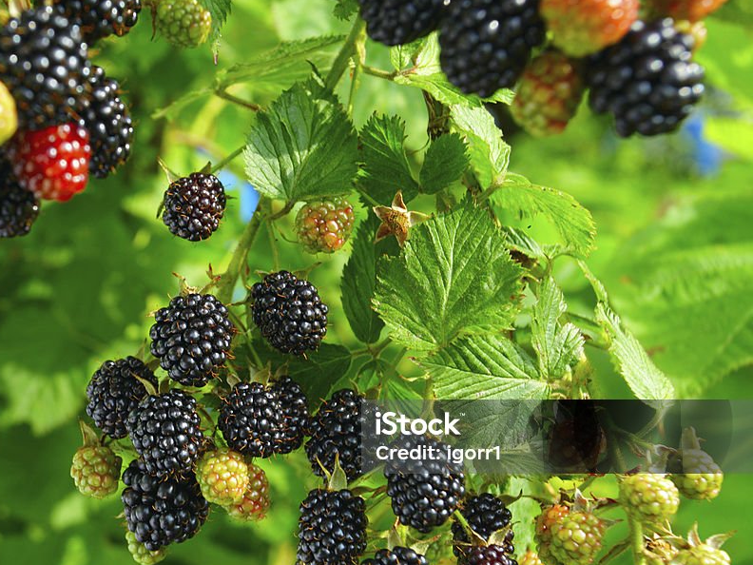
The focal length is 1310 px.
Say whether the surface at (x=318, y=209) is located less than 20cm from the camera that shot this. no
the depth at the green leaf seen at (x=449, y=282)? 32.9cm
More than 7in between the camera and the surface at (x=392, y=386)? yes
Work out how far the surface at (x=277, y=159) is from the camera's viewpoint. 33.7cm
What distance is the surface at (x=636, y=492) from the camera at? 32.0cm
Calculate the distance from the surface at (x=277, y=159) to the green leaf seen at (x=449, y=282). 5.4cm
